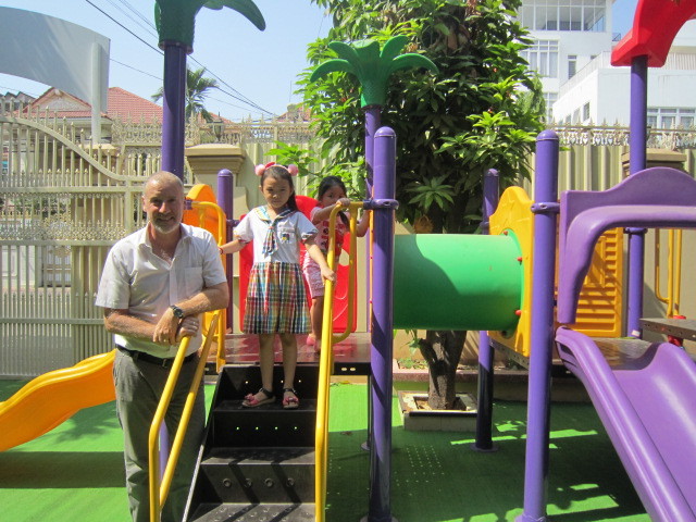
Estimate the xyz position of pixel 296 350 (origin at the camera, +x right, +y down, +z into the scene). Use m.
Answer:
(-0.31, 0.54, 3.50)

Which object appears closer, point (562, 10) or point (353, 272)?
point (353, 272)

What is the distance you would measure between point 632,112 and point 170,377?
4.43 metres

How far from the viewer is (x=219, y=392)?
3.62 meters

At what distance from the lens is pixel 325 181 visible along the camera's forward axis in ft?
14.5

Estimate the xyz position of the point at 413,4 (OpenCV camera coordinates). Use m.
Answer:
(0.58, -2.27, 5.12)

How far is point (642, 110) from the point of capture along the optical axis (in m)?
4.88

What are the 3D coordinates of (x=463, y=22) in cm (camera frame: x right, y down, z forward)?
(108, -223, 538)

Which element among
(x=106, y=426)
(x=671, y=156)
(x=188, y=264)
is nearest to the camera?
(x=188, y=264)

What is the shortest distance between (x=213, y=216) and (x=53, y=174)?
11.0ft

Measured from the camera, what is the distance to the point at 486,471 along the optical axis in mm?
4555

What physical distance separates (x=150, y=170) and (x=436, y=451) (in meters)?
4.78

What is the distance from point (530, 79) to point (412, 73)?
116 cm

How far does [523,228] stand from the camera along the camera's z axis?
390cm

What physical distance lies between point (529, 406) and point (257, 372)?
1742 millimetres

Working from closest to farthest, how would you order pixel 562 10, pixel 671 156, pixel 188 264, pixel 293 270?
pixel 188 264 < pixel 293 270 < pixel 671 156 < pixel 562 10

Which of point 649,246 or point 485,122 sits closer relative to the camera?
point 485,122

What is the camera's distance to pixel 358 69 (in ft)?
14.5

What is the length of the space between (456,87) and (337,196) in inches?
67.2

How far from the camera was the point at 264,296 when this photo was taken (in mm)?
3477

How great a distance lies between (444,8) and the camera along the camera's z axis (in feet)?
17.2

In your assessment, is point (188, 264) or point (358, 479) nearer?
point (188, 264)

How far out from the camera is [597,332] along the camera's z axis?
429 centimetres
